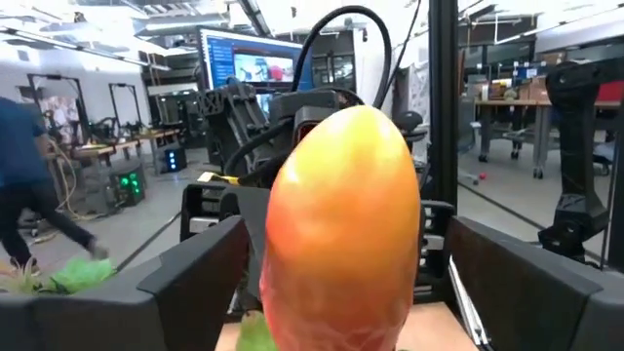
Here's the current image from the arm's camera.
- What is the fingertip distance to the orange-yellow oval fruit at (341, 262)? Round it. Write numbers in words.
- Two centimetres
